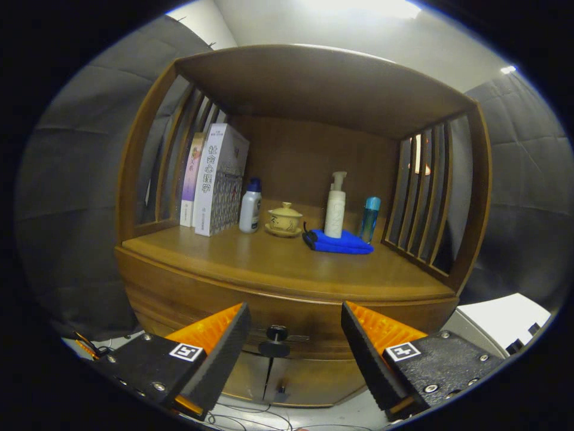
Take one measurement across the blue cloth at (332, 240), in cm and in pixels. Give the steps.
True span ~ 14.1 cm
Endpoints: (304, 239), (367, 243)
Span in the image = sqrt((367 - 304)**2 + (243 - 239)**2) = 63 px
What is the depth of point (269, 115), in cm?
48.7
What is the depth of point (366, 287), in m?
0.252
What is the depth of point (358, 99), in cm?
31.4
